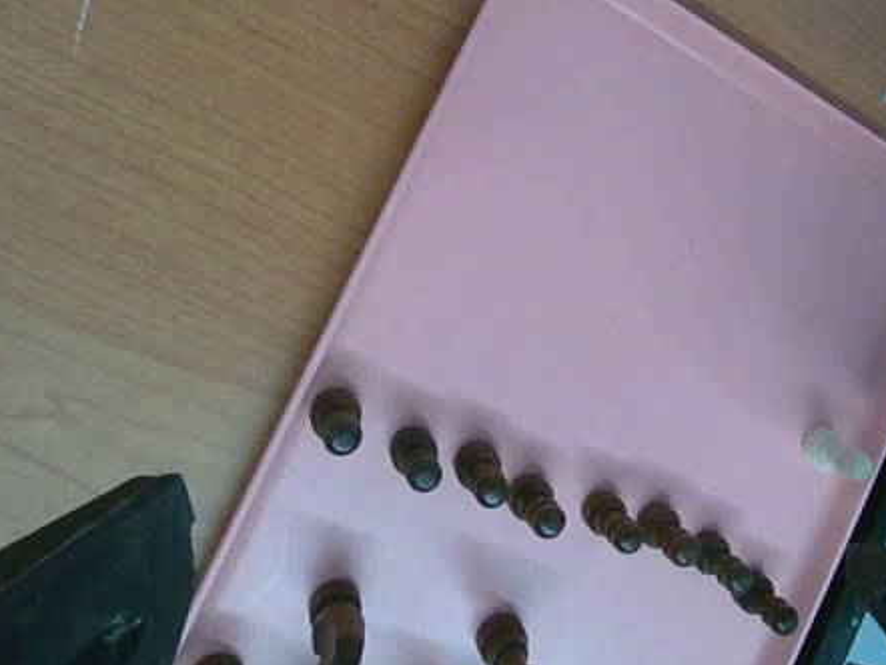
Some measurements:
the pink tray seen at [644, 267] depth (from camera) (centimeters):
28.3
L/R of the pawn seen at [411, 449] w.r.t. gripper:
left
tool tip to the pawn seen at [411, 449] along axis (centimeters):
12.6
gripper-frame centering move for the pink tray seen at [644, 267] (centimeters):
right 3.2; down 5.6
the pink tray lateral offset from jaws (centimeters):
right 3.2
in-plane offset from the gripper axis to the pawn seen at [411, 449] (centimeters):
left 4.5; down 9.3
